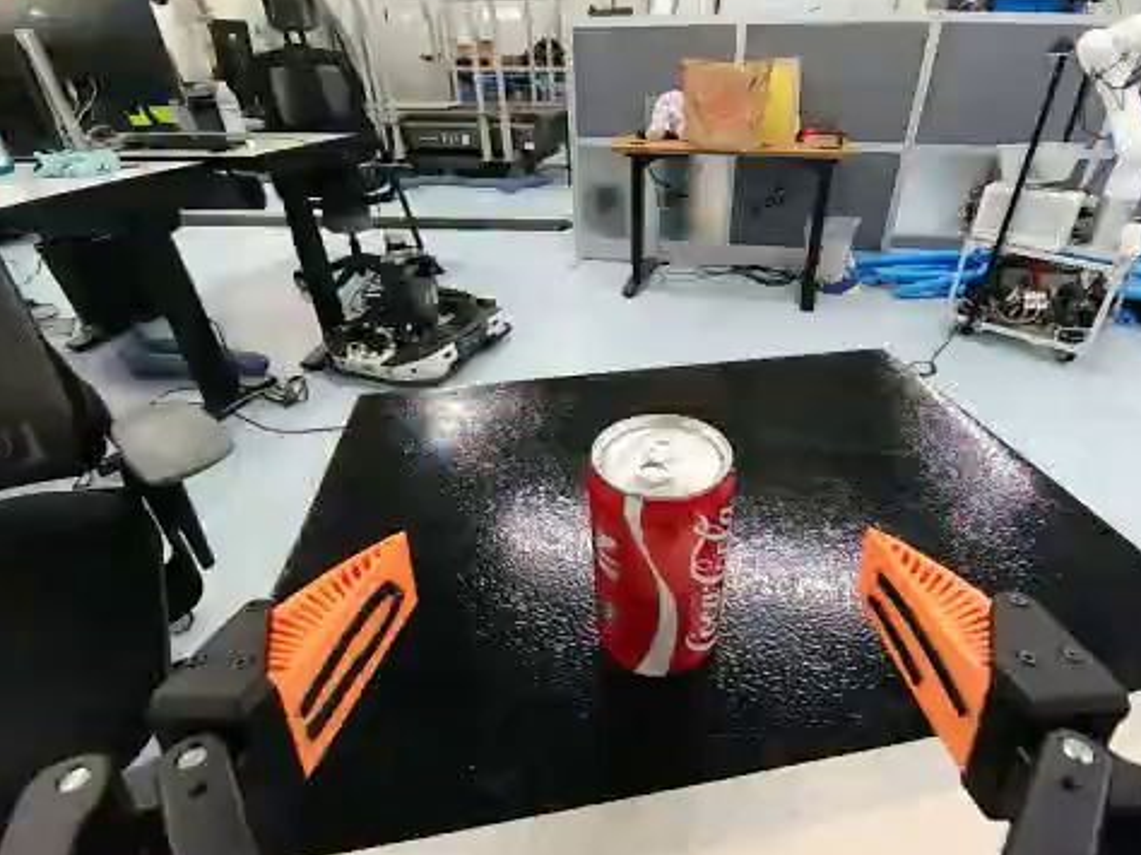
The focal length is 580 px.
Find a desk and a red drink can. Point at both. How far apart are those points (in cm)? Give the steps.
Desk: at (157, 181), depth ≈ 147.2 cm
Red drink can: at (665, 559), depth ≈ 21.1 cm
Offset in the image plane ≈ 141.8 cm
Depth offset = 147.2 − 21.1 = 126.1 cm
Straight-line distance = √(offset in the image plane² + depth offset²) = √(141.8² + 126.1²) = 189.8 cm
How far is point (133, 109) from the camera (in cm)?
168.3
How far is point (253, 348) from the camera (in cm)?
242.6
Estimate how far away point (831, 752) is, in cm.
22.4
